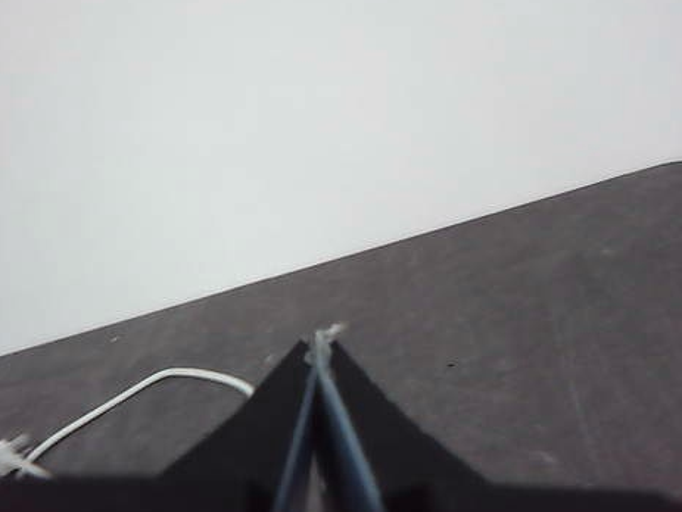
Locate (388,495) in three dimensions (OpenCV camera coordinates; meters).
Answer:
(0.005, 0.027, 0.077)

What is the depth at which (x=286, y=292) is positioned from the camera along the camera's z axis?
31.15 inches

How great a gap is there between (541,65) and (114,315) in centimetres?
60.6

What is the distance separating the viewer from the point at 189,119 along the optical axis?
2.475 ft

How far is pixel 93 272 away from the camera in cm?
83.0

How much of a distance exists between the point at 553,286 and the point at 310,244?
1.017ft

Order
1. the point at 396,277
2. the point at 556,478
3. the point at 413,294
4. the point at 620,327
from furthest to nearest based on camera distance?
the point at 396,277 > the point at 413,294 > the point at 620,327 > the point at 556,478

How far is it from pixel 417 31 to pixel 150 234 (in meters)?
0.398

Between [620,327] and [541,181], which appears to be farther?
[541,181]

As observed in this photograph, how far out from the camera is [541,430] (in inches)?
18.95

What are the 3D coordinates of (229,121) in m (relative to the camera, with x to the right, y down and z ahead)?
(-0.129, -0.156, 0.758)

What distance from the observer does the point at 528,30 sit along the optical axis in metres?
0.734

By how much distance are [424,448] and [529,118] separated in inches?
29.25

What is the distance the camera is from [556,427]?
18.91 inches

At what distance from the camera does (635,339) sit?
53.8 cm

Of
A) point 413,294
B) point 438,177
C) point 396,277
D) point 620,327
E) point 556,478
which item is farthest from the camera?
point 438,177

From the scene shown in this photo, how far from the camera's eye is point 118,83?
73.3cm

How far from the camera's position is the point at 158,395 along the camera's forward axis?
66.6cm

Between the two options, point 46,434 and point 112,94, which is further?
point 112,94

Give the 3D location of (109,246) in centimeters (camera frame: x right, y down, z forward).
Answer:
(-28.5, -1.2, 81.5)

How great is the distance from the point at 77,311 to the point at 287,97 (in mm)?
388

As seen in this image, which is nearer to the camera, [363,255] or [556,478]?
[556,478]

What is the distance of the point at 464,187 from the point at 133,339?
1.443 ft
